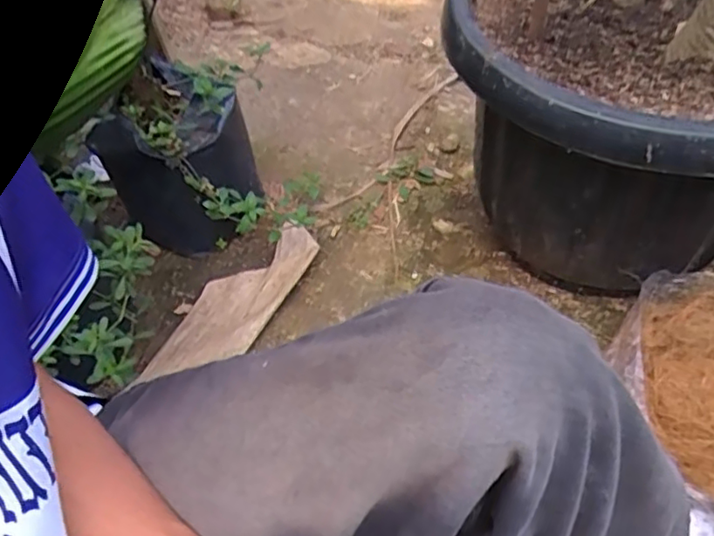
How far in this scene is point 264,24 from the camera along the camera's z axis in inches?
57.23

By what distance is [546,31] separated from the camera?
732 mm

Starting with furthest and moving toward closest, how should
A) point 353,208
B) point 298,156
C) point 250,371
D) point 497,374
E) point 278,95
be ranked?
point 278,95, point 298,156, point 353,208, point 250,371, point 497,374

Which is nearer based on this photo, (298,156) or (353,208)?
(353,208)

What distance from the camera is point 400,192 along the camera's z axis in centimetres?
104.0

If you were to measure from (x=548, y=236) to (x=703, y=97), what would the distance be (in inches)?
9.81

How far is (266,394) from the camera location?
1.061 feet

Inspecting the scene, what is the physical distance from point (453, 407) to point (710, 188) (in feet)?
1.63

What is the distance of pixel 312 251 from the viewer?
0.93 meters

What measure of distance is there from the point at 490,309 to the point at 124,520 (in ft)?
0.84

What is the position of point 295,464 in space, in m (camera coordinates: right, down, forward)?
(-0.031, 0.099, 0.309)

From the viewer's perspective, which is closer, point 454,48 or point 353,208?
point 454,48

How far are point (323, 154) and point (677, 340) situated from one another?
2.214 feet

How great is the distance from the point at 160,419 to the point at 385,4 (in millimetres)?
1375

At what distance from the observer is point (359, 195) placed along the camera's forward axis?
3.405 ft

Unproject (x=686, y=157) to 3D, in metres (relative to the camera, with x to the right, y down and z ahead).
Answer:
(0.291, -0.098, 0.545)

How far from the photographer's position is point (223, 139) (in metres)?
0.92

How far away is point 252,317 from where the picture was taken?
0.86 metres

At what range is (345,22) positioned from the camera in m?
1.47

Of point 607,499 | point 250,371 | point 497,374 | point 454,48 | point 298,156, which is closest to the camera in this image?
point 497,374

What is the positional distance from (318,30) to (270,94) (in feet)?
0.96

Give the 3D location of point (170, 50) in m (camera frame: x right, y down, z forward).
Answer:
(-0.424, -0.495, 1.402)
